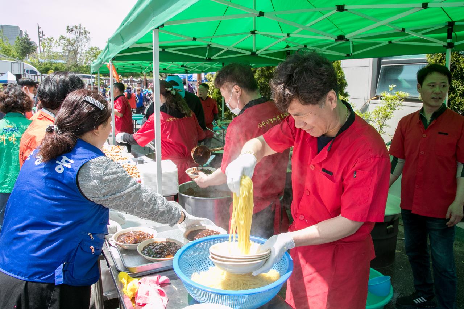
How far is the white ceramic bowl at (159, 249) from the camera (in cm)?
216.0
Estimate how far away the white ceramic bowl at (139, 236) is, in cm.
236.7
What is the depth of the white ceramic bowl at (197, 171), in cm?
337.1
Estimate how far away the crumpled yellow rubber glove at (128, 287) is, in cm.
175.9
